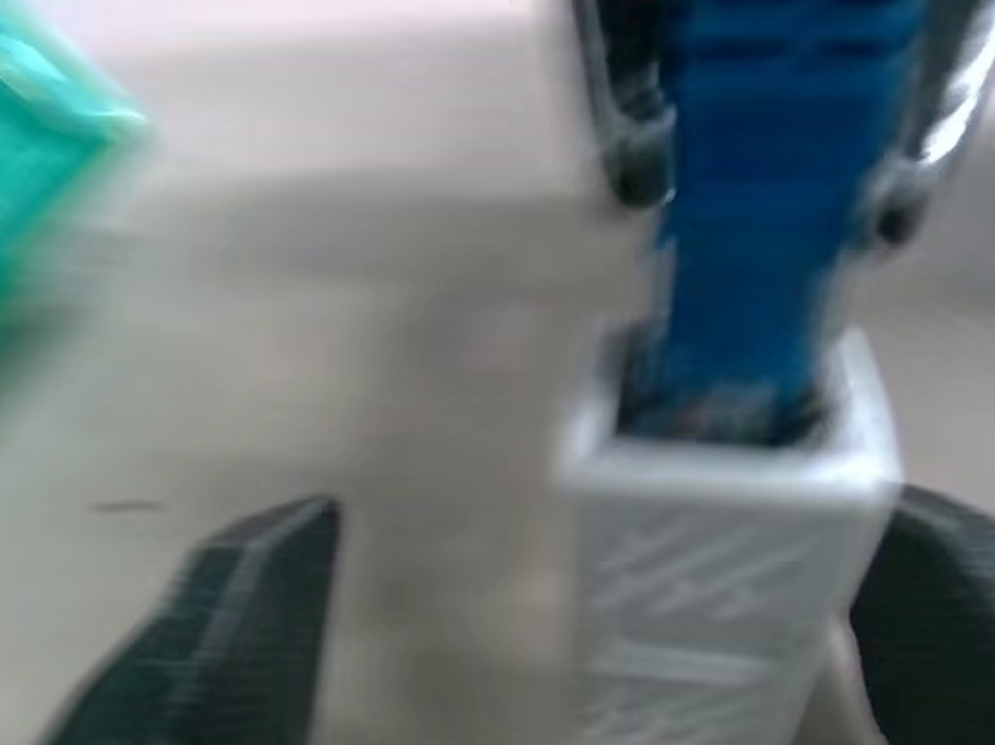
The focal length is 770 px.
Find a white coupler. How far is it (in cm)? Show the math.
Location: (728, 554)
Edges: (577, 563), (877, 539)
Apparent size = sqrt((877 - 577)**2 + (563 - 539)**2) = 301 px
Actual size ~ 2.8 cm
Distance from the camera = focal length * actual size / apparent size = 770 * 2.8 / 301 = 7.2 cm
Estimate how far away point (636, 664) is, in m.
0.086
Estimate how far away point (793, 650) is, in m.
0.081
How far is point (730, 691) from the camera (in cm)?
8.6
